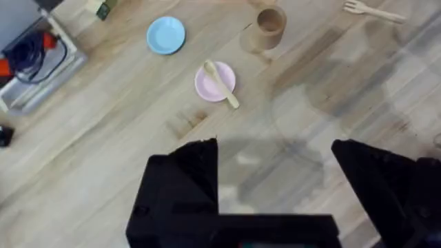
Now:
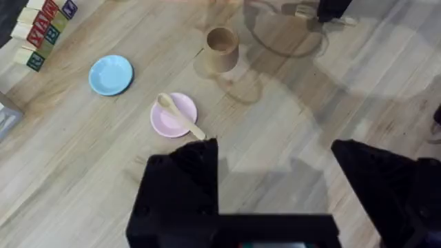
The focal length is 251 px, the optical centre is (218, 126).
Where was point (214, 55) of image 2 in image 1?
[261, 33]
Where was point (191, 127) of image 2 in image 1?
[228, 95]
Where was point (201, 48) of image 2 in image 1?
[249, 23]
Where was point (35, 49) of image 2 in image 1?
[104, 0]
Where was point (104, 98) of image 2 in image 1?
[157, 56]
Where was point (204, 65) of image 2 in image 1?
[249, 40]
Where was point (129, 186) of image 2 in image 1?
[170, 135]
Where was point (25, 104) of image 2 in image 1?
[91, 49]
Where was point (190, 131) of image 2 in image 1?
[227, 99]
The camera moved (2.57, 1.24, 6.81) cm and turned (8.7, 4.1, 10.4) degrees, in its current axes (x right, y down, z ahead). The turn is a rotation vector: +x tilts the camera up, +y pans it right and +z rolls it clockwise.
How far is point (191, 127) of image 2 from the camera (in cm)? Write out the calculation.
Match in image 1: (228, 95)
Lens distortion: small
Corrected for the turn = (228, 95) rotated by (-8.7, -4.1, -10.4) degrees = (208, 133)
Disparity in x = 208 − 191 = 17 px
Pixels from centre = 208 − 218 = -10 px
Depth = (focal length × move right − pixels from centre × move ahead) ÷ disparity = (251 × 2.57 − (-10) × 6.81) ÷ 17 = (645.07 − (-68.1)) ÷ 17 = 713.17 ÷ 17 = 42.0 cm
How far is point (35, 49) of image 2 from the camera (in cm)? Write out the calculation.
Match in image 1: (104, 0)
Lens distortion: small
Corrected for the turn = (104, 0) rotated by (-8.7, -4.1, -10.4) degrees = (71, 64)
Disparity in x = 71 − 35 = 36 px
Pixels from centre = 71 − 218 = -147 px
Depth = (focal length × move right − pixels from centre × move ahead) ÷ disparity = (251 × 2.57 − (-147) × 6.81) ÷ 36 = (645.07 − (-1001.07)) ÷ 36 = 1646.14 ÷ 36 = 45.7 cm
